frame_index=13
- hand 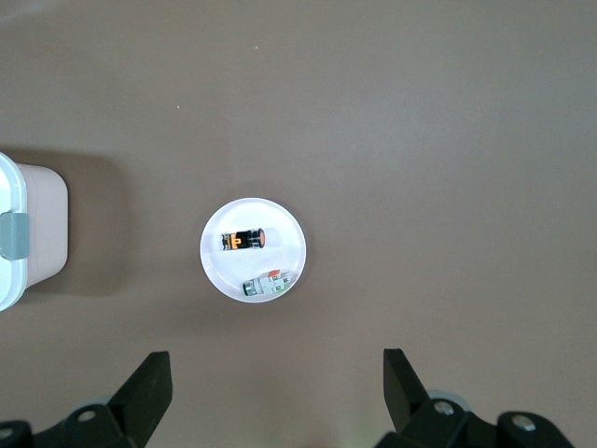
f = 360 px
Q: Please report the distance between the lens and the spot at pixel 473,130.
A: about 0.608 m
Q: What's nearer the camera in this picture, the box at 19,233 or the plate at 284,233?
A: the box
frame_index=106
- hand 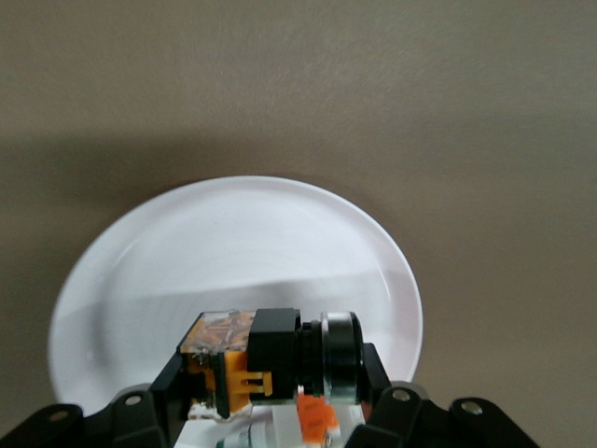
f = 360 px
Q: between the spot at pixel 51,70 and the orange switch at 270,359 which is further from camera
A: the spot at pixel 51,70
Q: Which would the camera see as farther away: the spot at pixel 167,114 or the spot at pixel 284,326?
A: the spot at pixel 167,114
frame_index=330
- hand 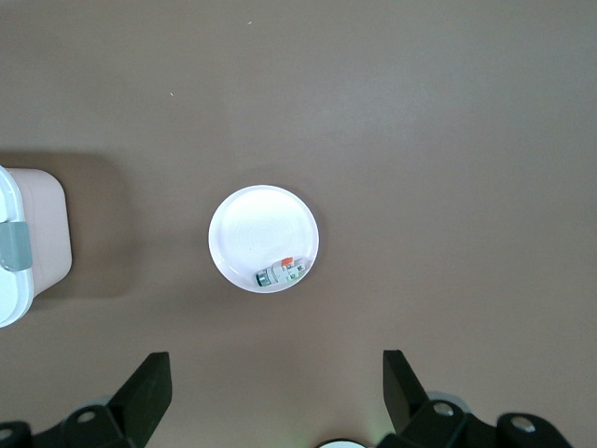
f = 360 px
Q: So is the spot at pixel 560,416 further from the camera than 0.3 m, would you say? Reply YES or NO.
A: YES
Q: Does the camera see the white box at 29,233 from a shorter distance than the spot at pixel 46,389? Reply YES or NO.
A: YES
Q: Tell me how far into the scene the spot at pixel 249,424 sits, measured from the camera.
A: about 0.683 m
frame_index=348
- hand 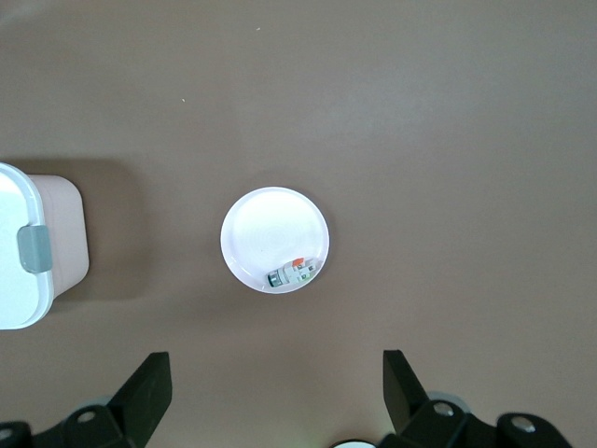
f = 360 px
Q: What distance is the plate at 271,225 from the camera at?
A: about 0.622 m
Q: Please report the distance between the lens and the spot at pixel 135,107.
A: about 0.604 m
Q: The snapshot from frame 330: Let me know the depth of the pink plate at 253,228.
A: about 0.614 m
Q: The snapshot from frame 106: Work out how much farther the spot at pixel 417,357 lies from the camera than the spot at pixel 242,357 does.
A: about 0.077 m
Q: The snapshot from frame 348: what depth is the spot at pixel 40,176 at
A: about 0.572 m
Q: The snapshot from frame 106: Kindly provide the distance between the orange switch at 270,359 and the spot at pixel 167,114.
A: about 0.115 m
